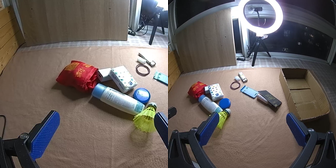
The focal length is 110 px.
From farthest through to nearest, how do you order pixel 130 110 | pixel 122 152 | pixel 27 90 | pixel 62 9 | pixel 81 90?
pixel 62 9 → pixel 27 90 → pixel 81 90 → pixel 130 110 → pixel 122 152

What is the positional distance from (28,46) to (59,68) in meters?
0.332

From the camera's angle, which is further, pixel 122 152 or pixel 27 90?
pixel 27 90

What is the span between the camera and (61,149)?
0.248 meters

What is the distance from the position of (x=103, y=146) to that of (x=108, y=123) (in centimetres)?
6.0

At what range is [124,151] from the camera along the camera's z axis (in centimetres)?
22.0

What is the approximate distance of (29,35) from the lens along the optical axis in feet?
1.775

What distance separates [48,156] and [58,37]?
502 millimetres

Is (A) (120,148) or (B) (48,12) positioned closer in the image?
(A) (120,148)

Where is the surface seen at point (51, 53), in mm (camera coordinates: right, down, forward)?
(-152, -135, 495)

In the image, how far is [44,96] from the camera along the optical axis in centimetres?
35.5

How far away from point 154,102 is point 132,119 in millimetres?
88

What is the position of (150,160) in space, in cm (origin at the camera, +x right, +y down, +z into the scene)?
(14.2, 18.5, 18.9)

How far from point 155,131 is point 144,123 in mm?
40

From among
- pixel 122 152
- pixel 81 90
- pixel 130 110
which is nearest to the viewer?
pixel 122 152

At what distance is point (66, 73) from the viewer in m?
0.344

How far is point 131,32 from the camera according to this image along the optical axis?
19.92 inches

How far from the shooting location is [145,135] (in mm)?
230

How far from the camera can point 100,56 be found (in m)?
0.429

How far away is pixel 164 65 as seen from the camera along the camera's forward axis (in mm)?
352

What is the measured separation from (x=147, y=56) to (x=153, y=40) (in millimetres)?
172

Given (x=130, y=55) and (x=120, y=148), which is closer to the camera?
(x=120, y=148)

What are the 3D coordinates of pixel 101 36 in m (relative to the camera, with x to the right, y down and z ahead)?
(0.075, -0.219, 0.491)
